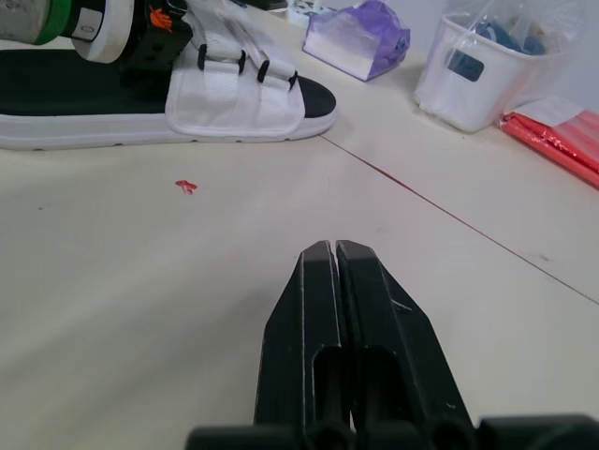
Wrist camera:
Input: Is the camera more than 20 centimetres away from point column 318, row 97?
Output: yes
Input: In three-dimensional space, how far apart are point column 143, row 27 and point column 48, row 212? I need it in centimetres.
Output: 10.5
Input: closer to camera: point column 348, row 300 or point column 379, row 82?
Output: point column 348, row 300
